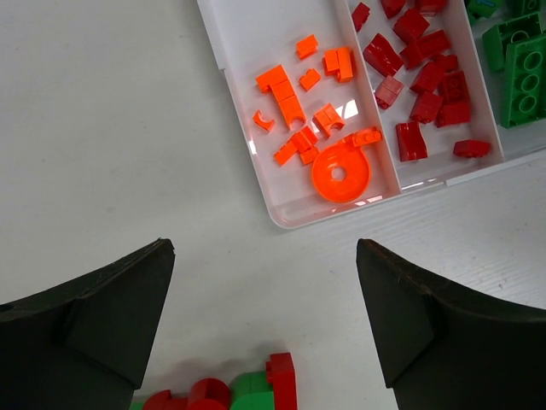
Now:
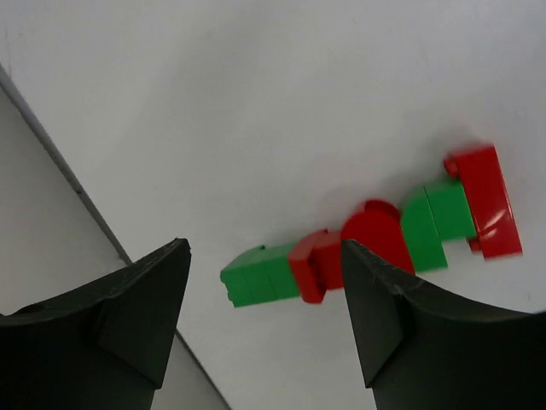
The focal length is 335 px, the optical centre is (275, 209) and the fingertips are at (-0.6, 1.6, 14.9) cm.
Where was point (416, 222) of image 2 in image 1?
out of view
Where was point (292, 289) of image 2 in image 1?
out of view
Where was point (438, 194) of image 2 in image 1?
[257, 395]
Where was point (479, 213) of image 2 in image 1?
out of view
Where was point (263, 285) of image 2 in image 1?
out of view
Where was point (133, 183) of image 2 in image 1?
out of view
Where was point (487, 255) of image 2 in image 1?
out of view
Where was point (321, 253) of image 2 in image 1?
out of view
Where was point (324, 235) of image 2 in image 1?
[168, 400]
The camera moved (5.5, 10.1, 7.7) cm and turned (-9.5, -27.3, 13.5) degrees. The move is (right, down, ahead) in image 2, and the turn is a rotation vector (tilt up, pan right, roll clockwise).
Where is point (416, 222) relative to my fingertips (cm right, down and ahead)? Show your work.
In image 1: out of view, so can't triangulate
Estimated depth ~ 19.5 cm
Right of the camera = (x - centre x) * depth / focal length = (416 - 275) * 19.5 / 335 = 8.2 cm
Down from the camera = (y - centre y) * depth / focal length = (222 - 209) * 19.5 / 335 = 0.8 cm
From the fingertips = (right, down, depth) - fingertips = (8.2, 0.8, 19.5) - (-0.6, 1.6, 14.9) = (8.8, -0.8, 4.6) cm
If I closed now, would that point be between the fingertips? no
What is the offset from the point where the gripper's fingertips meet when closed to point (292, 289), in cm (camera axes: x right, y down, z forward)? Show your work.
In image 1: out of view, so can't triangulate
Estimated depth ~ 23.3 cm
Right of the camera = (x - centre x) * depth / focal length = (292 - 275) * 23.3 / 335 = 1.2 cm
Down from the camera = (y - centre y) * depth / focal length = (289 - 209) * 23.3 / 335 = 5.6 cm
From the fingertips = (right, down, depth) - fingertips = (1.2, 5.6, 23.3) - (-0.6, 1.6, 14.9) = (1.8, 4.0, 8.4) cm
If I closed now, would that point be between the fingertips? no
